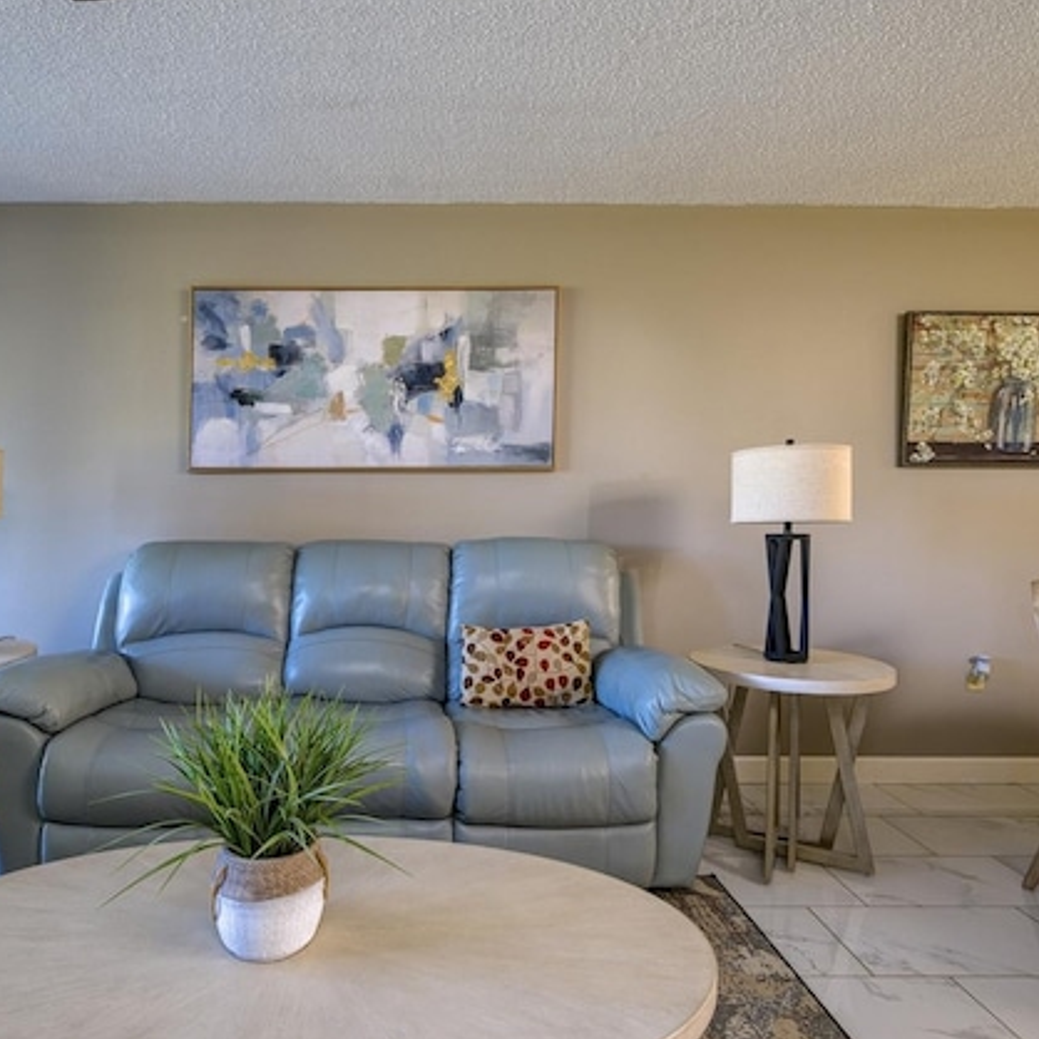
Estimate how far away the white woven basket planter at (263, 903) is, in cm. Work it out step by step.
Edge pixels: (211, 900), (327, 900)
True size ≈ 17.1 cm
Size in pixels = 327 - 211 = 116 px
Focal length ≈ 800 px
Depth = focal length * true size / size in pixels = 800 * 17.1 / 116 = 117.9 cm
